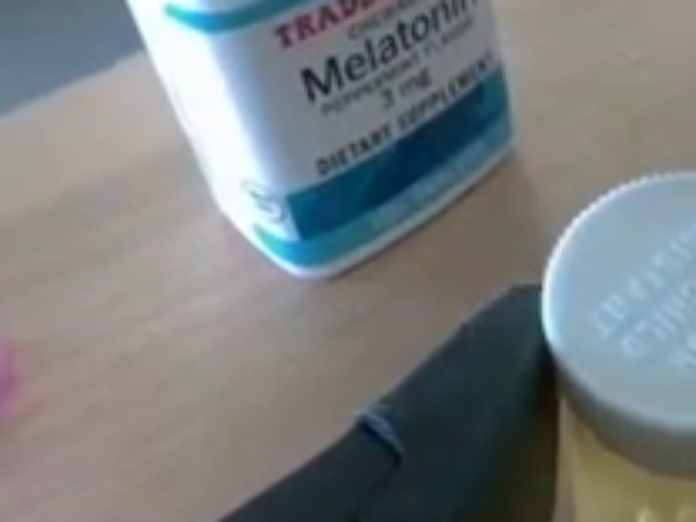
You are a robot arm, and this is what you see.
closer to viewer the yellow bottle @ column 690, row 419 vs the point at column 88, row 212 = the yellow bottle @ column 690, row 419
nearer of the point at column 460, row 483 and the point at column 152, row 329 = the point at column 460, row 483
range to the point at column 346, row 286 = 7.3 in
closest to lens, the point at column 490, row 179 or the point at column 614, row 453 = the point at column 614, row 453
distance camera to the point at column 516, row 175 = 7.6 in
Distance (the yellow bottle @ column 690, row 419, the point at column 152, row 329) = 4.7 in
